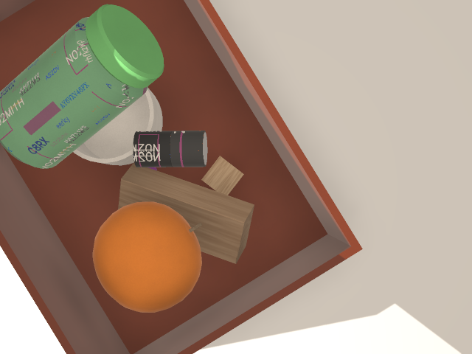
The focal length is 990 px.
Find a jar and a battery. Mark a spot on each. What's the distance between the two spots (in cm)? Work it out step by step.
Jar: pixel (78, 86), depth: about 63.7 cm
Battery: pixel (170, 149), depth: about 69.8 cm
Difference in the image plane: about 6.7 cm
Depth difference = 69.8 - 63.7 = 6.1 cm
Straight-line distance = sqrt(difference in the image plane^2 + depth difference^2) = sqrt(6.7^2 + 6.1^2) = 9.1 cm
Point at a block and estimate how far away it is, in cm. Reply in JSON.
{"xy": [195, 208], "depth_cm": 75.6}
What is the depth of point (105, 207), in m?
0.815
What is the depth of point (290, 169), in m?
0.783
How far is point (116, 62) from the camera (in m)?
0.625
